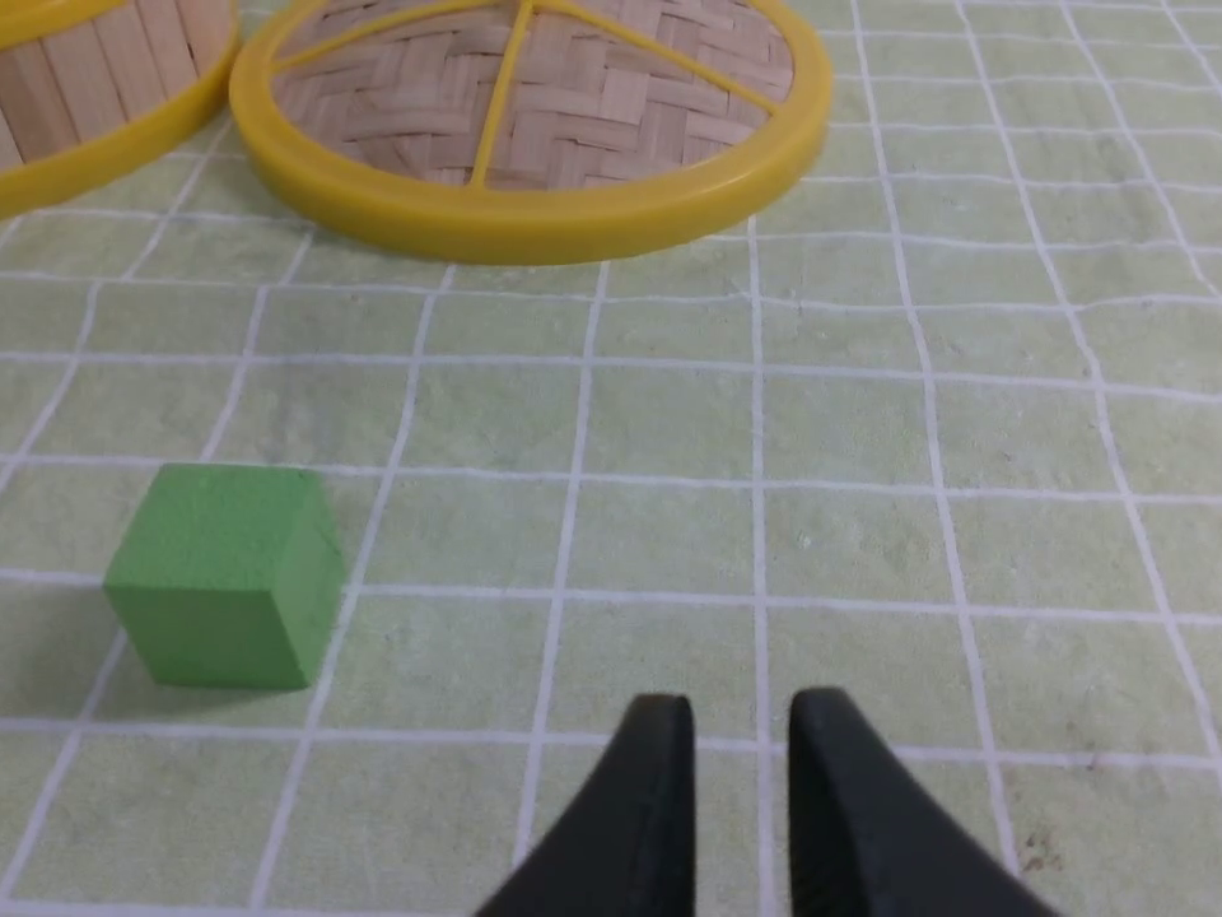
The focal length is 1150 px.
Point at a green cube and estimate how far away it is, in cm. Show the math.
Location: (223, 583)
Edges: (108, 572), (344, 581)
Apparent size = √((344 − 108)² + (581 − 572)²) = 236 px
Actual size ≈ 5.2 cm
Distance from the camera = focal length × actual size / apparent size = 1150 × 5.2 / 236 = 25.3 cm
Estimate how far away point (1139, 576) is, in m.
0.285
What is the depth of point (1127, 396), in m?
0.333
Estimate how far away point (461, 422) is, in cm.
32.0
